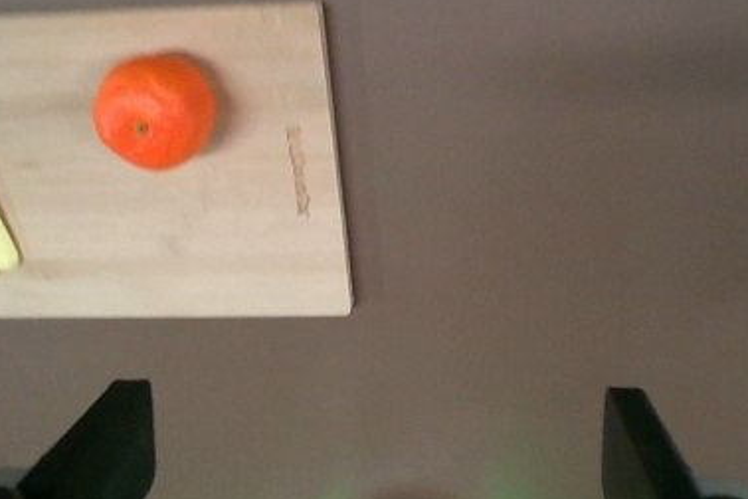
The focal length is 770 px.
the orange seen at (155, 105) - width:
0.07 m
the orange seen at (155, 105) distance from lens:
0.47 m
